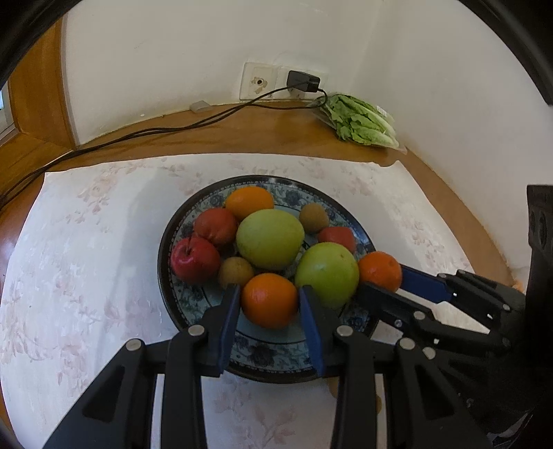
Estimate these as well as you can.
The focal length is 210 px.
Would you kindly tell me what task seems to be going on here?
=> The gripper seems to be grasping a round orange item at the plate.
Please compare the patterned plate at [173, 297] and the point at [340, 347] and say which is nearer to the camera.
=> point at [340, 347]
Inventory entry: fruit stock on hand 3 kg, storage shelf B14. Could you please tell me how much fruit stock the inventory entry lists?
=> 3 kg
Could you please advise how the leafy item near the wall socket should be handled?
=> Gently, without crushing the leaves
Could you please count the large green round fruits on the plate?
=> There are two large green round fruits on the plate.
